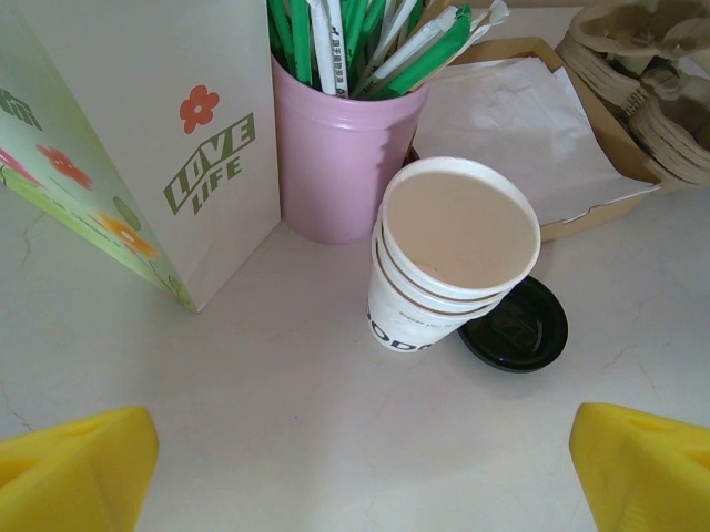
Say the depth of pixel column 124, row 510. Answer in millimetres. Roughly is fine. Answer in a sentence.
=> That's 84 mm.
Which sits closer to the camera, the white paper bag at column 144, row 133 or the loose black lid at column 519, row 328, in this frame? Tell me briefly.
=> Going with the white paper bag.
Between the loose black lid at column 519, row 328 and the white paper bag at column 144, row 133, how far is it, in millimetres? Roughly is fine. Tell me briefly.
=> About 304 mm, straight-line.
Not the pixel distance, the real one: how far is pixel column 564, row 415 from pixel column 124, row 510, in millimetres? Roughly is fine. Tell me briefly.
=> Best guess: 337 mm.
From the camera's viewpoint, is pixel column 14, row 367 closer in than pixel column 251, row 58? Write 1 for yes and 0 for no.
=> 0
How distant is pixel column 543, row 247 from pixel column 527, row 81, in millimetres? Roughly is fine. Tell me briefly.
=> Around 188 mm.
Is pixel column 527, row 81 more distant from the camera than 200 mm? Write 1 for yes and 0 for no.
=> 1
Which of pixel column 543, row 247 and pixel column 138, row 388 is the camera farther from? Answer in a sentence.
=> I think pixel column 543, row 247.
